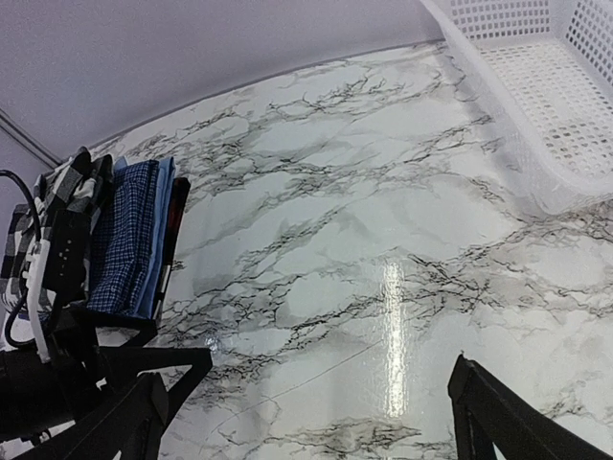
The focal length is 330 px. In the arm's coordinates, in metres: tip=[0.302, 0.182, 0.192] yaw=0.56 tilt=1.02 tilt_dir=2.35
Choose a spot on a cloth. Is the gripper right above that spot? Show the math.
Cloth: pixel (124, 230)
Where the gripper would land: (376, 395)
Error right in the picture ≈ -0.251 m
Error up in the picture ≈ 0.169 m
Picture right, in the arm's axes = (cos(yaw), sin(yaw)) = (cos(0.56), sin(0.56)) = (0.847, 0.531)
Picture up, in the arm's axes = (-sin(yaw), cos(yaw)) = (-0.531, 0.847)
Move = error right * picture right + error up * picture up = -0.251 * (0.847, 0.531) + 0.169 * (-0.531, 0.847) = (-0.302, 0.010) m
Goal = tip + move = (0.302, 0.182) + (-0.302, 0.010) = (0.000, 0.192) m
Distance to move = sqrt((-0.302)^2 + 0.010^2) = 0.302 m
Lined up (within 0.02 m)? 0.302 >= 0.02, so no
